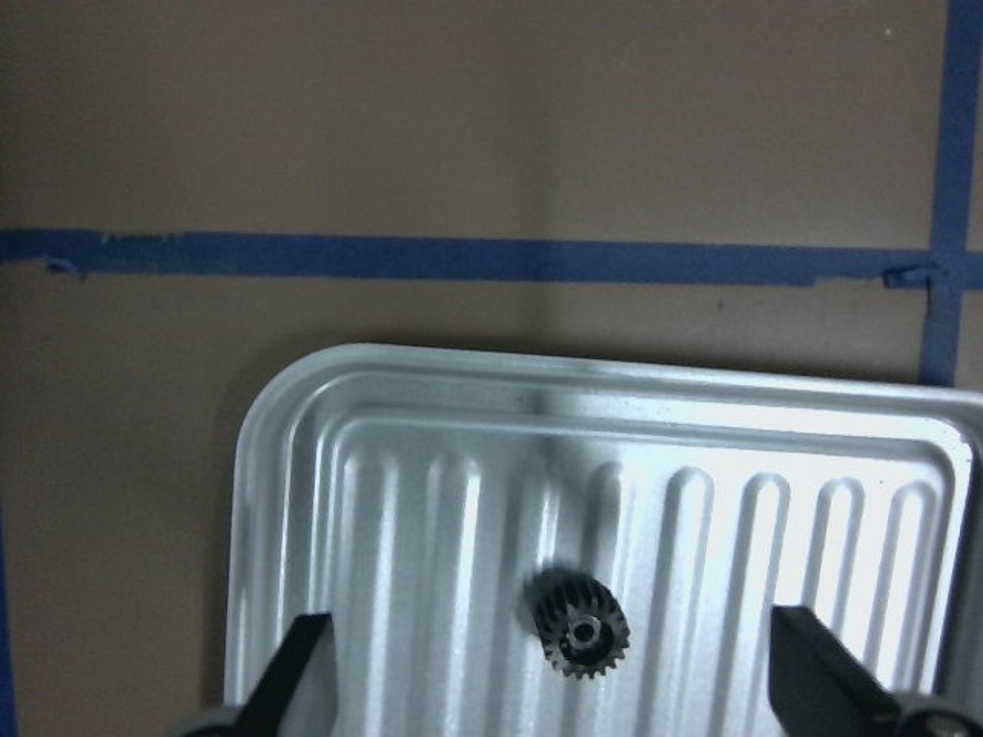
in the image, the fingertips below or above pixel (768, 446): below
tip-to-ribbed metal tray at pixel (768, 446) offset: right by 5.6 cm, up by 3.7 cm, forward by 2.3 cm
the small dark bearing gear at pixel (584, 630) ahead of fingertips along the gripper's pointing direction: 1.4 cm
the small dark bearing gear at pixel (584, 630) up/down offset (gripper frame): down by 0.7 cm
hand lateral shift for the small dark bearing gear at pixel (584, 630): right by 1.0 cm
